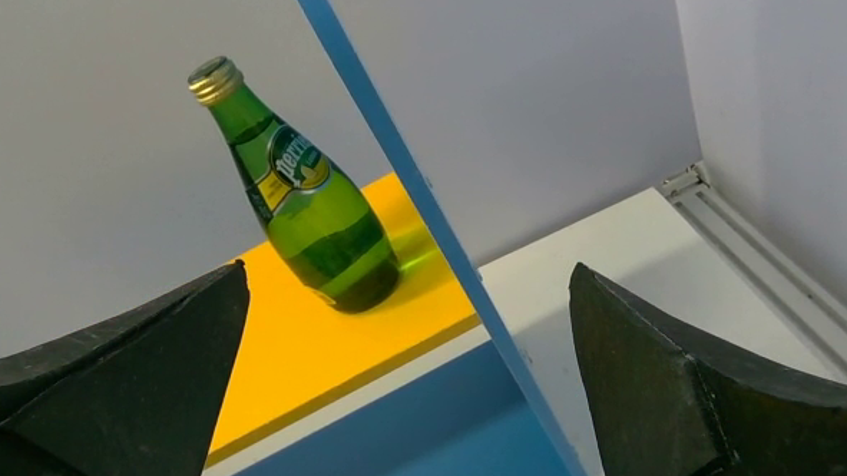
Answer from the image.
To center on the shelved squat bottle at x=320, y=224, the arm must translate left.
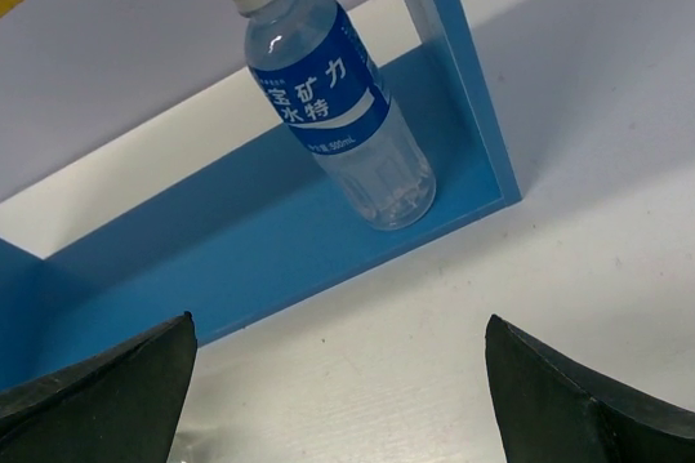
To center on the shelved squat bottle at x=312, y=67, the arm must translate left.
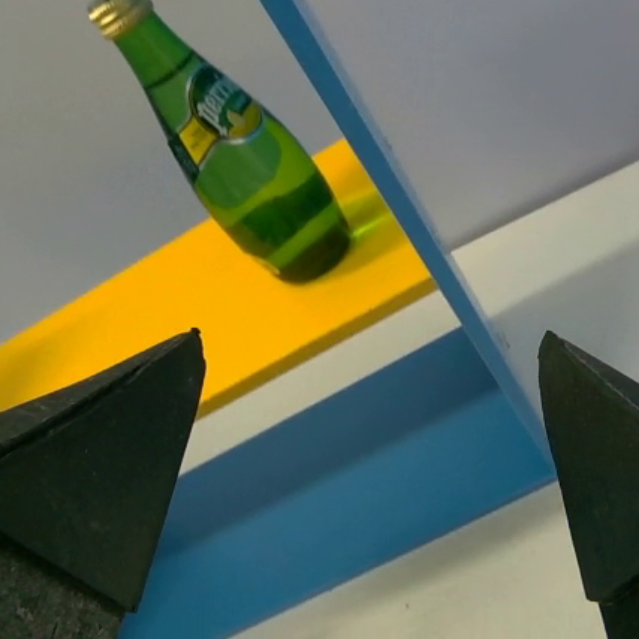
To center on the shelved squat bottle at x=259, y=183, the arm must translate left.
